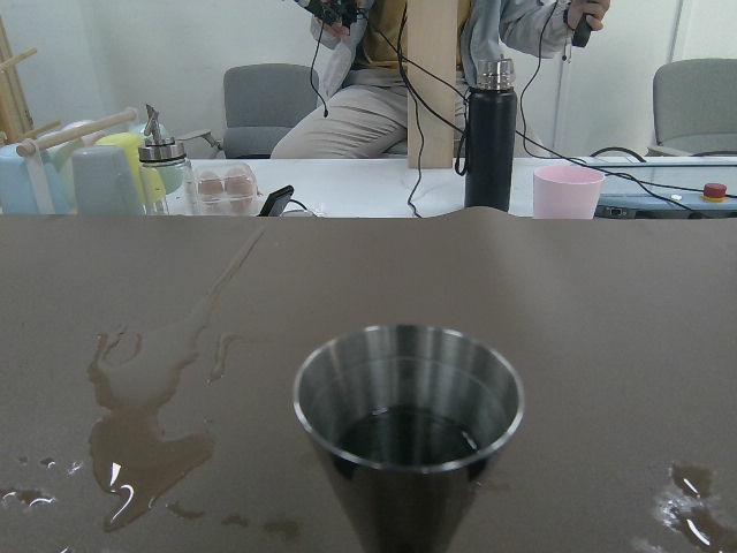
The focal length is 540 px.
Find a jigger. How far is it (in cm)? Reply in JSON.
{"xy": [408, 409], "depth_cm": 13.3}
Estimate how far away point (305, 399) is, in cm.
11.6
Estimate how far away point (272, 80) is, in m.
2.199
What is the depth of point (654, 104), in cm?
179.9
